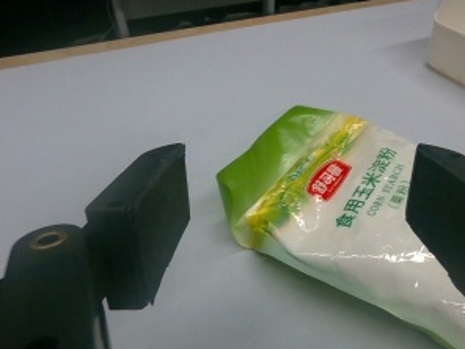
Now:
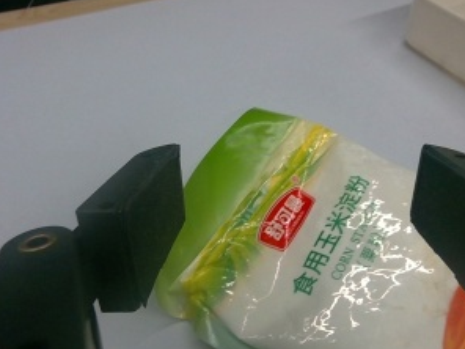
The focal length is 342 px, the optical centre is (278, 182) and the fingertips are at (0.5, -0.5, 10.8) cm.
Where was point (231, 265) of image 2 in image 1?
[286, 207]
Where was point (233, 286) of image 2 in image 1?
[288, 220]
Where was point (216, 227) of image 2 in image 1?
[273, 180]
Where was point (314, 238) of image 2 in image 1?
[352, 191]
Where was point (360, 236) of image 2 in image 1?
[390, 188]
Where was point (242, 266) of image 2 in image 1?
[295, 208]
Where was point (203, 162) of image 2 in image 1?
[260, 138]
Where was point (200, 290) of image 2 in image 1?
[262, 220]
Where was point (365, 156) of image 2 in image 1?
[392, 137]
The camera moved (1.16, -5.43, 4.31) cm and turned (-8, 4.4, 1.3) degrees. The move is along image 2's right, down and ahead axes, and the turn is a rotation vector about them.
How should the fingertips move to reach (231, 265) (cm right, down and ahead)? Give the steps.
Match in image 1: (286, 207)
Lens distortion: small
With the camera's turn undone = (286, 207) rotated by (8, -4.4, -1.3) degrees = (260, 159)
Shift in y = 159 − 265 = -106 px
Pixels from centre = 159 − 182 = -23 px
Depth = (focal length × move down − pixels from centre × move ahead) ÷ shift = (342 × (-5.43) − (-23) × 4.31) ÷ (-106) = (-1857.06 − (-99.13)) ÷ (-106) = -1757.93 ÷ (-106) = 16.6 cm
Right of the camera = (x − centre x) × depth ÷ focal length = (231 − 278) × 16.6 ÷ 342 = -2.3 cm
Down from the camera = (y − centre y) × depth ÷ focal length = (265 − 182) × 16.6 ÷ 342 = 4.0 cm
Offset = (right, down, depth) − fingertips = (-2.3, 4.0, 16.6) − (0.5, -0.5, 10.8) = (-2.8, 4.5, 5.8) cm
Between the fingers? no
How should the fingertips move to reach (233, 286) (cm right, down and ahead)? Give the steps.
Match in image 1: (288, 220)
Lens distortion: small
With the camera's turn undone = (288, 220) rotated by (8, -4.4, -1.3) degrees = (262, 172)
Shift in y = 172 − 286 = -114 px
Pixels from centre = 172 − 182 = -10 px
Depth = (focal length × move down − pixels from centre × move ahead) ÷ shift = (342 × (-5.43) − (-10) × 4.31) ÷ (-114) = (-1857.06 − (-43.1)) ÷ (-114) = -1813.96 ÷ (-114) = 15.9 cm
Right of the camera = (x − centre x) × depth ÷ focal length = (233 − 278) × 15.9 ÷ 342 = -2.1 cm
Down from the camera = (y − centre y) × depth ÷ focal length = (286 − 182) × 15.9 ÷ 342 = 4.8 cm
Offset = (right, down, depth) − fingertips = (-2.1, 4.8, 15.9) − (0.5, -0.5, 10.8) = (-2.6, 5.3, 5.1) cm
Between the fingers? no
